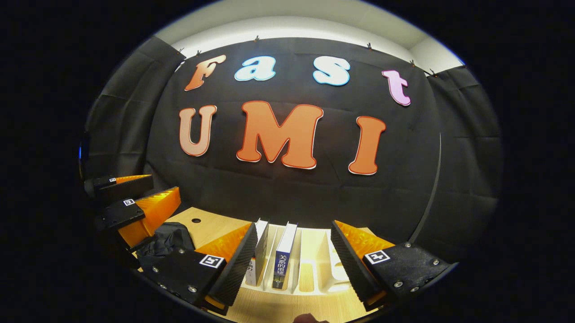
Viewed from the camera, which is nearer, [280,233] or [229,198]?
[280,233]

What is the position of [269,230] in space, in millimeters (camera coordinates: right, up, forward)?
(-62, -235, 421)

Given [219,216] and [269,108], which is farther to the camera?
[219,216]

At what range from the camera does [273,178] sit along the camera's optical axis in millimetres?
625

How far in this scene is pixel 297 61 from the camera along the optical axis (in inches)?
19.94

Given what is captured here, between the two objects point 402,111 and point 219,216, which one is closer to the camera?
point 402,111

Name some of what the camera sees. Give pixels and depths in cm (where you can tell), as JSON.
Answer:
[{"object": "wooden desk", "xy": [206, 224], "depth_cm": 59.2}, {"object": "white bookshelf", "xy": [314, 264], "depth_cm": 38.8}, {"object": "white book", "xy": [259, 255]}, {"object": "blue book", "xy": [284, 258], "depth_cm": 22.5}, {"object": "black schoolbag", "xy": [168, 237]}]

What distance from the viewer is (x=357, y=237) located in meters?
0.103

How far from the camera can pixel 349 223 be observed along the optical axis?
0.648 m

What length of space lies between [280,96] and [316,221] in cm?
67.8

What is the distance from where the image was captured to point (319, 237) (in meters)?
0.407

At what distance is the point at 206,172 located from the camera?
66.8 centimetres

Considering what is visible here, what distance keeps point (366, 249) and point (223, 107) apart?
0.731 meters

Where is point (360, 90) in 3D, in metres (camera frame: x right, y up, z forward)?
(0.315, 0.378, 0.498)

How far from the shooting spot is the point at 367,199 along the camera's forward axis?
0.604 meters

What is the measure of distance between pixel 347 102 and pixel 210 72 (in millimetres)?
773

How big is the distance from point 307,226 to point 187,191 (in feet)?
2.441

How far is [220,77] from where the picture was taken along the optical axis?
564mm
